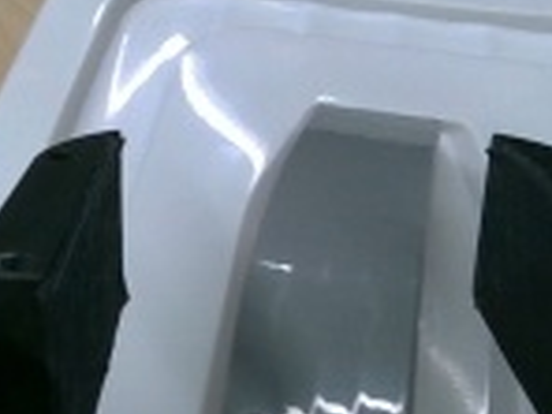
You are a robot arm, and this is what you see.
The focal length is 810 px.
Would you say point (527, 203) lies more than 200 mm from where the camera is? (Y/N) N
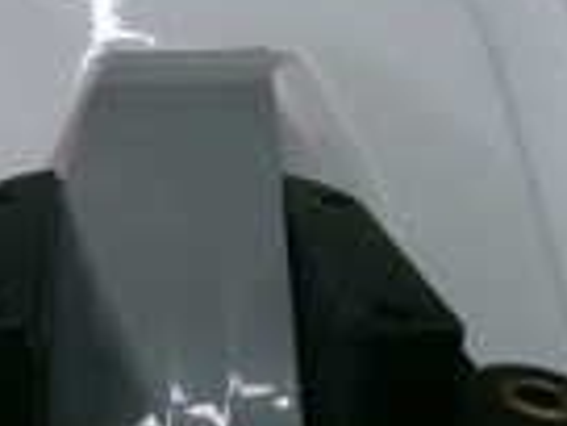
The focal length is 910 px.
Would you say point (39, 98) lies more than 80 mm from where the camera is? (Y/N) Y
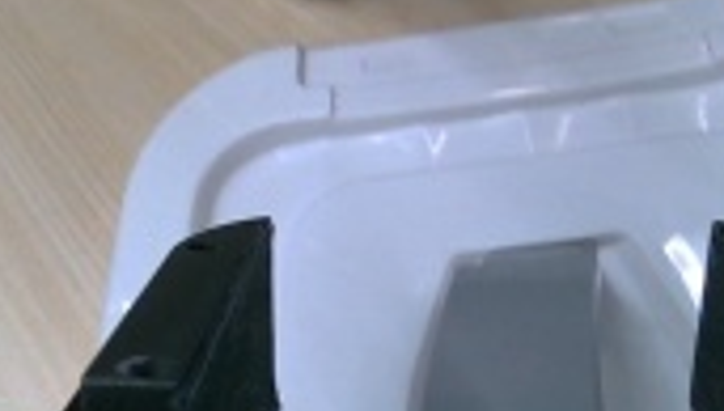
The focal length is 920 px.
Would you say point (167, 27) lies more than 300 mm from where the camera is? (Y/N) N
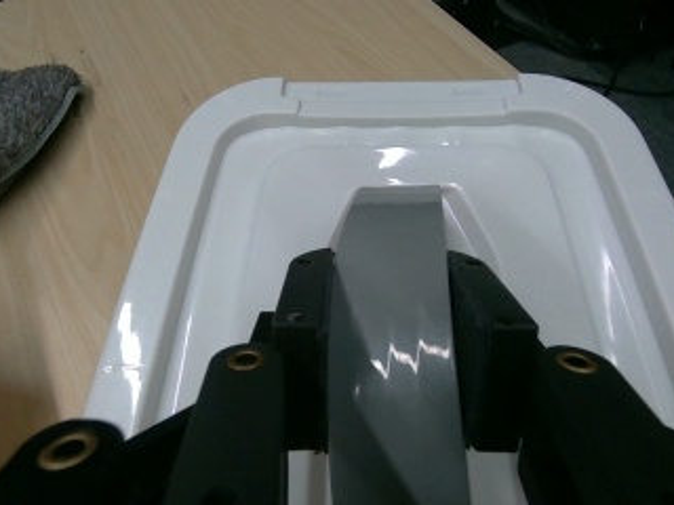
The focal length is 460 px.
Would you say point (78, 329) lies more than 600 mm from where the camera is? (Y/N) N
